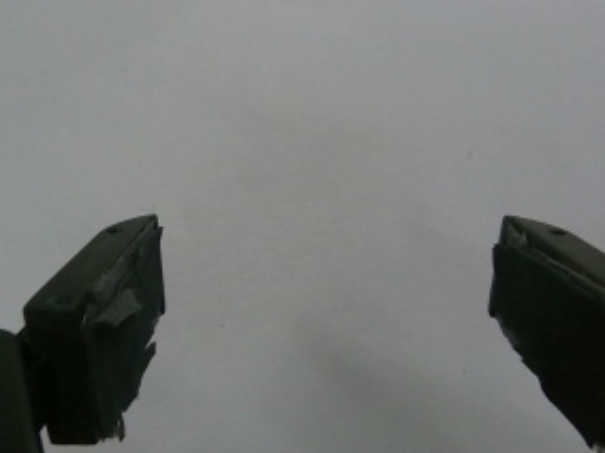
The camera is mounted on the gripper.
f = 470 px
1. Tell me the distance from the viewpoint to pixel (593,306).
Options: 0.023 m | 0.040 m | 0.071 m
0.071 m
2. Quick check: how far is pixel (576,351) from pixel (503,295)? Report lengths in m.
0.020 m
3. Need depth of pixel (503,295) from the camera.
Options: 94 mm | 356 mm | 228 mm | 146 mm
94 mm
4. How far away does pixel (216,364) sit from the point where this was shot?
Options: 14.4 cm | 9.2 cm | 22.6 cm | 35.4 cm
14.4 cm
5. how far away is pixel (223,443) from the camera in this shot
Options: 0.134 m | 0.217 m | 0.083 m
0.134 m
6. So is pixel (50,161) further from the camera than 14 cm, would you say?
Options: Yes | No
Yes
